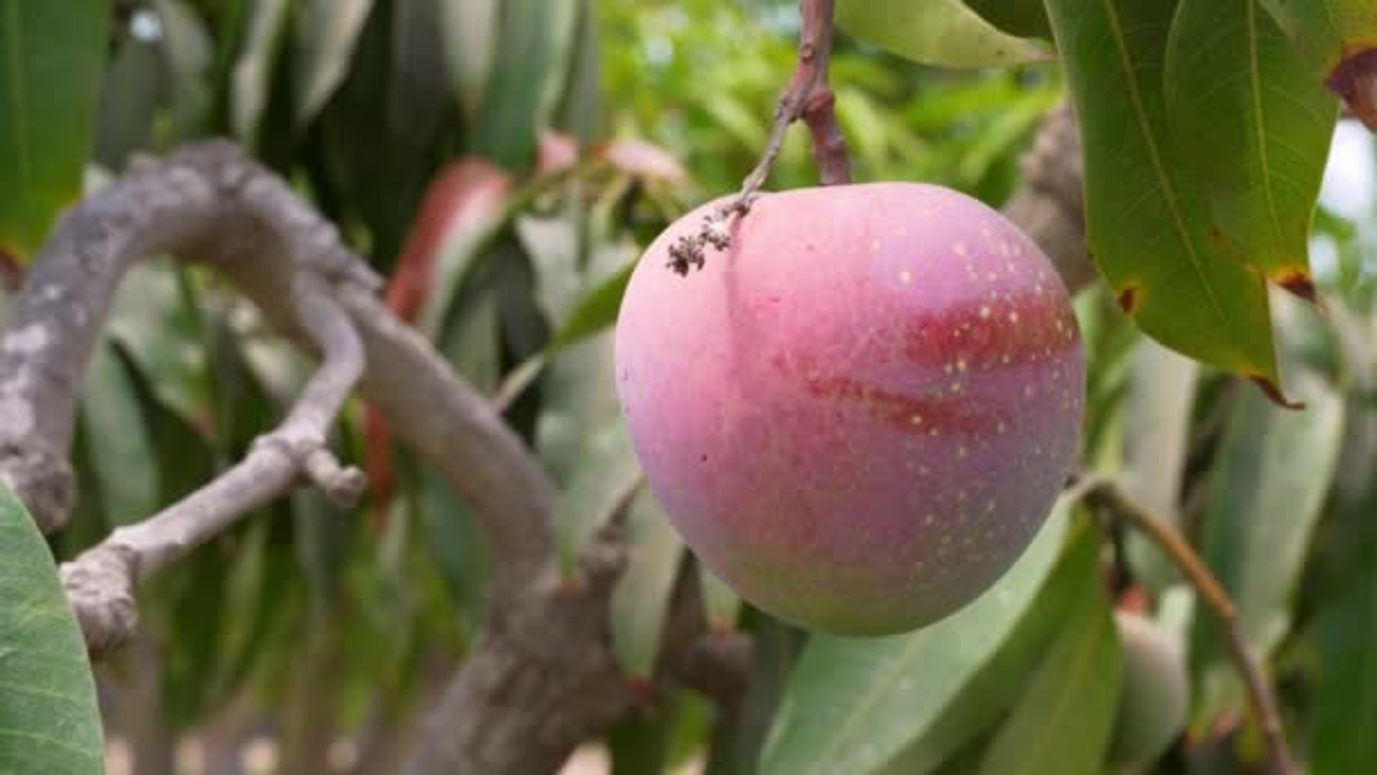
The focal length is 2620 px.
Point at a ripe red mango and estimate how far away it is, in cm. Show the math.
Pixel: (852, 402)
Opposite edges: (617, 365), (1079, 433)
Apparent span = sqrt((1079 - 617)^2 + (433 - 365)^2) = 467 px
Physical span ≈ 9.2 cm
Distance from the camera = focal length * physical span / apparent span = 2620 * 9.2 / 467 = 51.6 cm
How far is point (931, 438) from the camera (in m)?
0.511
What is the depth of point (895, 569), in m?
0.520
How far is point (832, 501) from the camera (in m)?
0.512
